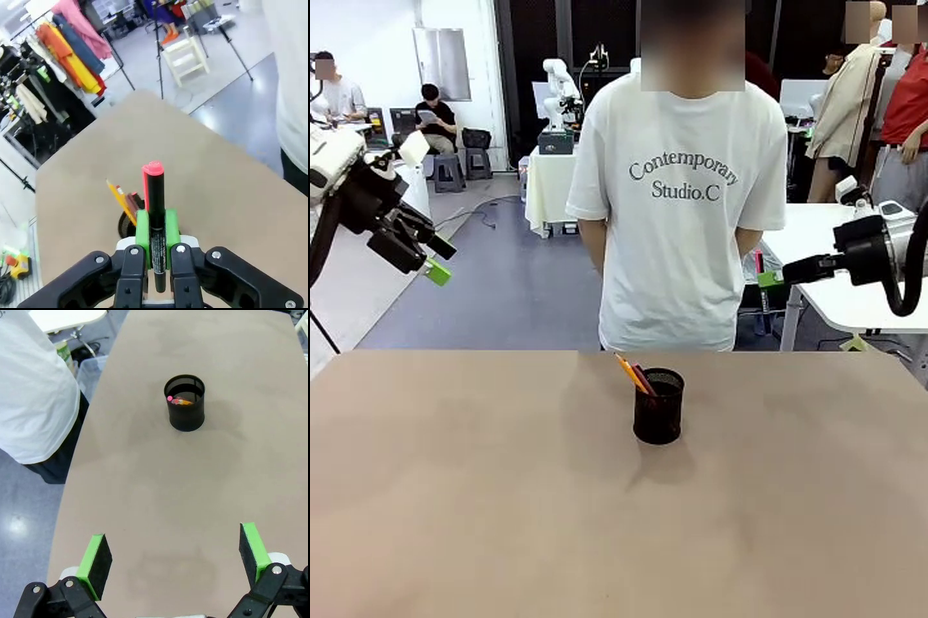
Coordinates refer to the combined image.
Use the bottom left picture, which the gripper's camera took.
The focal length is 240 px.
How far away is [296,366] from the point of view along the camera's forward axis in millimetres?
564

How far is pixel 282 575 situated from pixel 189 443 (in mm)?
450

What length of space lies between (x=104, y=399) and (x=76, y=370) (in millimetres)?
1487

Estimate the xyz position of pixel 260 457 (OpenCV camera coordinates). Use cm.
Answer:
(22.9, -1.5, 48.4)

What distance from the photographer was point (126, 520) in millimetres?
482

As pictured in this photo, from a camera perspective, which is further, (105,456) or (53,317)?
(53,317)

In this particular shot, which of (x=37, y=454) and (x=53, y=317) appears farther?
(x=53, y=317)

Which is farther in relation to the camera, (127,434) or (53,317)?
(53,317)

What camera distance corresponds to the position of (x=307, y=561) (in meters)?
0.381

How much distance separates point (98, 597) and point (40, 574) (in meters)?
1.641

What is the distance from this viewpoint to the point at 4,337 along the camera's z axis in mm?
423

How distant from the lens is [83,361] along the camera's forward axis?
181.8 cm

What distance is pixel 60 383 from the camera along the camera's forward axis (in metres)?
0.638

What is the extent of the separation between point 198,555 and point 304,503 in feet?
0.812

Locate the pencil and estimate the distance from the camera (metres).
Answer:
(183, 401), 0.443 metres

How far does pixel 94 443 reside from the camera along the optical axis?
0.567 meters

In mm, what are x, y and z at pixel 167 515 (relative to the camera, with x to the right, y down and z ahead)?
(26, 103, 472)

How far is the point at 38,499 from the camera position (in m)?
1.615
